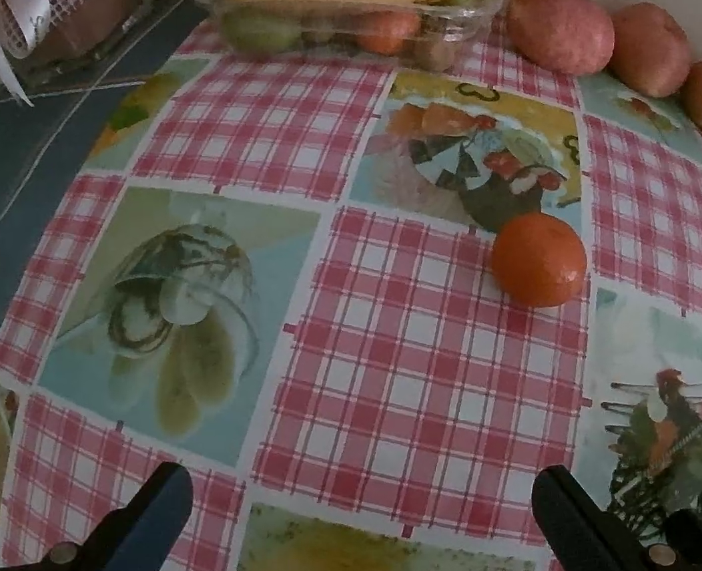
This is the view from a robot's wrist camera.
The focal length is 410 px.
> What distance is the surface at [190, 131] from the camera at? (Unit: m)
0.211
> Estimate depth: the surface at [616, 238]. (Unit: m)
0.176
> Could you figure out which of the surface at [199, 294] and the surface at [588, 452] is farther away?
surface at [199, 294]
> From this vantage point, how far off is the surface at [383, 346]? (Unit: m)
0.156
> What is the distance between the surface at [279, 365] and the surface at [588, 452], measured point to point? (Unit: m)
0.130
